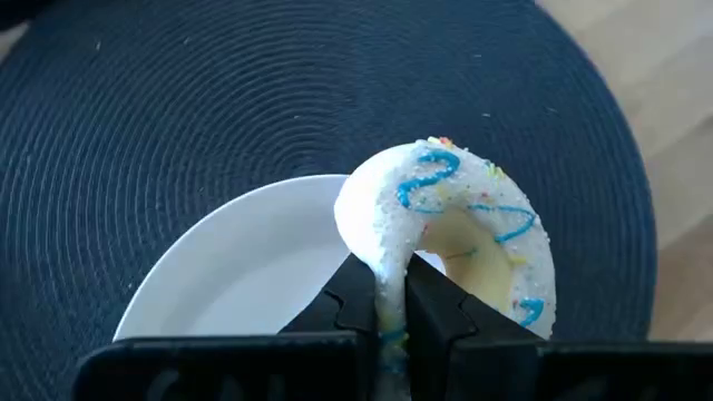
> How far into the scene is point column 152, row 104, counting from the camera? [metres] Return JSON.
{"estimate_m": 0.212}
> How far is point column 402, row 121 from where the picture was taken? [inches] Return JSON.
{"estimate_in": 8.6}
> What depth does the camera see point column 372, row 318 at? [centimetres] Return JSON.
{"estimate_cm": 6.7}
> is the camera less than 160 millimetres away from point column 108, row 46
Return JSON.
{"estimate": false}
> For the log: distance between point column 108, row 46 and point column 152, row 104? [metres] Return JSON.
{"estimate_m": 0.050}
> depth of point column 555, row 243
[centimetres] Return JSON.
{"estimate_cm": 20.4}
